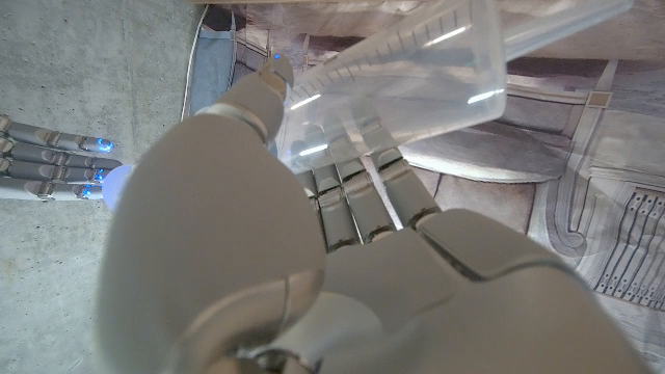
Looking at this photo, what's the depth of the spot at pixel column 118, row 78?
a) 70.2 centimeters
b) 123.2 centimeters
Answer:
a) 70.2 centimeters
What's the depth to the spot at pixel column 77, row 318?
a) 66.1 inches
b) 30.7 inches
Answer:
b) 30.7 inches
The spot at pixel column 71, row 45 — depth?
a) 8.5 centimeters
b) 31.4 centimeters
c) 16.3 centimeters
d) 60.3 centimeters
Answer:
d) 60.3 centimeters
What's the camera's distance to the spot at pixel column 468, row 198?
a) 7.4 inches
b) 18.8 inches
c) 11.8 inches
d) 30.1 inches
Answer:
b) 18.8 inches
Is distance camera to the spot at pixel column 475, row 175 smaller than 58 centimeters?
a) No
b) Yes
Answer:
b) Yes
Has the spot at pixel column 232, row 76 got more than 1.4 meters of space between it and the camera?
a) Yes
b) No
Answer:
b) No
